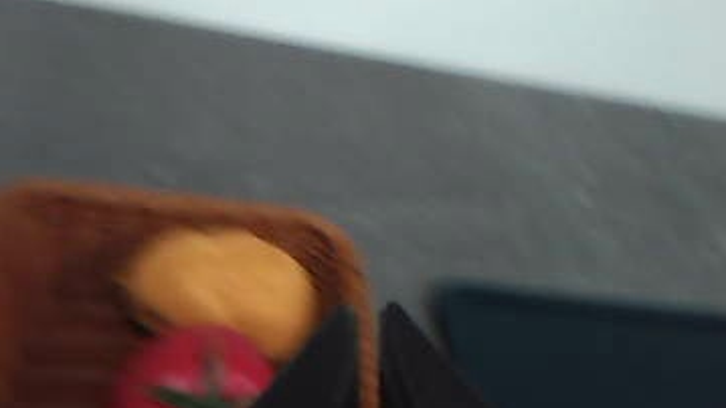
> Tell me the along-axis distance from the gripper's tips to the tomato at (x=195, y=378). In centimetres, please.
21.5 cm
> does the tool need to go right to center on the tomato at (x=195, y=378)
nope
